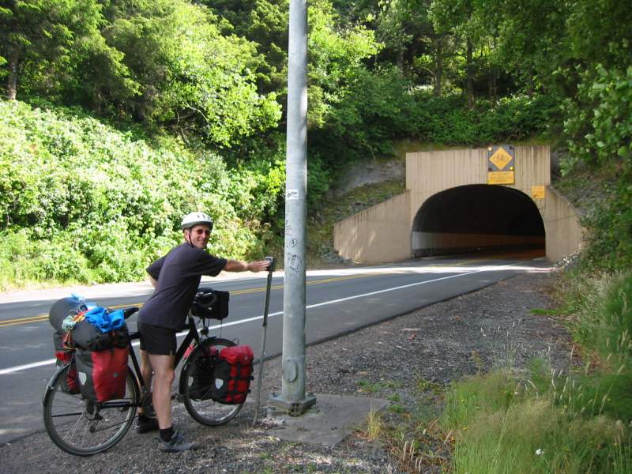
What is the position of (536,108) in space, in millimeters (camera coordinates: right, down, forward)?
(13783, -8042, 35719)

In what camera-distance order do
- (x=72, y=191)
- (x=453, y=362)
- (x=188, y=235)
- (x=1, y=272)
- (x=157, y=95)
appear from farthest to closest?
(x=157, y=95) > (x=72, y=191) > (x=1, y=272) > (x=453, y=362) > (x=188, y=235)

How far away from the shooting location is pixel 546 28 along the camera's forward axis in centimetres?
1155

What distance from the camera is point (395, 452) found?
4.16m

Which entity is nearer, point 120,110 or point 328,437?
point 328,437

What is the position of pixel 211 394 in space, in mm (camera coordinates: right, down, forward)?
(-873, 1315, 4758)

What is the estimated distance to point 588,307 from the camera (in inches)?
337

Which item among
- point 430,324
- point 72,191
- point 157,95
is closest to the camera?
point 430,324

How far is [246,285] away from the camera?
1659 cm

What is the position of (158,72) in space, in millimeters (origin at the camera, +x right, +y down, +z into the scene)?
(-7610, -7953, 27531)

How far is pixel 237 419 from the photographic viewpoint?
5.10 m

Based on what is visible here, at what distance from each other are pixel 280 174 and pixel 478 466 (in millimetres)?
25715

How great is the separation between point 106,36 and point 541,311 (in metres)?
22.6

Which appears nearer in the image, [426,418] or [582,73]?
[426,418]

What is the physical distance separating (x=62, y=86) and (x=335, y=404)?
2475 cm

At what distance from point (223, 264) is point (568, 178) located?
103 ft

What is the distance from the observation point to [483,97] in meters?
44.1

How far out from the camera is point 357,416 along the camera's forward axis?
4980 mm

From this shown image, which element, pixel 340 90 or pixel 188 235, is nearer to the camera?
pixel 188 235

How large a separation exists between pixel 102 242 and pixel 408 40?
29.8m

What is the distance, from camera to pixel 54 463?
415 centimetres

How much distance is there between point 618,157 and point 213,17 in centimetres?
2687

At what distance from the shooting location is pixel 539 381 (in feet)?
15.7
